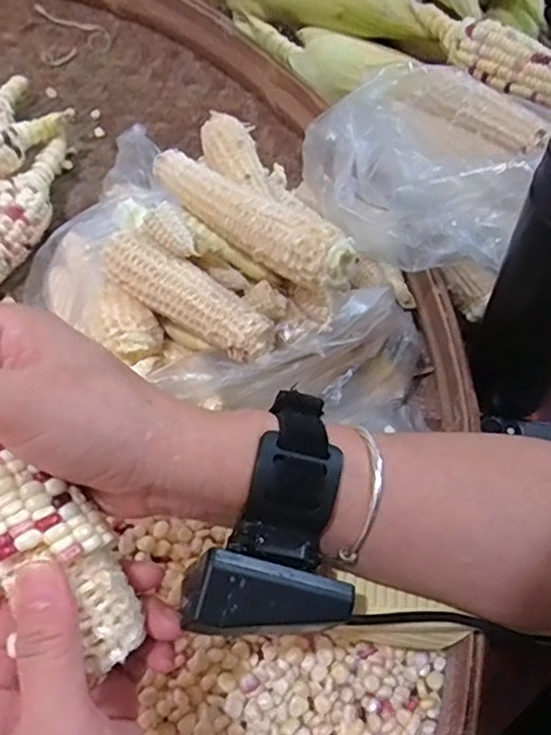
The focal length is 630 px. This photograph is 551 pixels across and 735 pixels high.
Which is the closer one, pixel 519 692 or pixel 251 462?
pixel 251 462

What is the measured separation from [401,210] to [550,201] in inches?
4.58

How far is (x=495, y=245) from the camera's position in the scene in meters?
0.414

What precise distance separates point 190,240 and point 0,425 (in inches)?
7.39

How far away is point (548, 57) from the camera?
1.801ft

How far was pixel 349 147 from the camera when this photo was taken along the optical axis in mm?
425

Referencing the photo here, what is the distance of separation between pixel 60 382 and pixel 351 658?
9.27 inches

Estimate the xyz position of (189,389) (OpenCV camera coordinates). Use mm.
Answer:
(-47, 14, 367)

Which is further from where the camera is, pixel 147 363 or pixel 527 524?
pixel 147 363

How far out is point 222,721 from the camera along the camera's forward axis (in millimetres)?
329

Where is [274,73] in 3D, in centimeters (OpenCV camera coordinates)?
(0.2, -24.6, 56.7)

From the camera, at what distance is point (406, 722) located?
0.335m

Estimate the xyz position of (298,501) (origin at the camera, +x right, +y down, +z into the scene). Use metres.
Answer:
(0.010, 0.055, 0.253)

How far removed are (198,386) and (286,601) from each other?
5.85 inches

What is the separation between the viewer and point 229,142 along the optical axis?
0.447 metres

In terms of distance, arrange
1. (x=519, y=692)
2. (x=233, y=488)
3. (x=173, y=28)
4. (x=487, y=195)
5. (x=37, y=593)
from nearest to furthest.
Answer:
(x=37, y=593)
(x=233, y=488)
(x=519, y=692)
(x=487, y=195)
(x=173, y=28)

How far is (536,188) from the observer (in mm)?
325

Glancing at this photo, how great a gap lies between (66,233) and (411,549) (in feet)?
1.210

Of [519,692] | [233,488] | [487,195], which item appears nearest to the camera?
[233,488]

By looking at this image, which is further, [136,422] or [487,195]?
[487,195]

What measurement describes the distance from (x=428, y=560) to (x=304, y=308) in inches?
7.13

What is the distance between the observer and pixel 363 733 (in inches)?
12.90

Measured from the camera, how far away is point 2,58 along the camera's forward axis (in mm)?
712
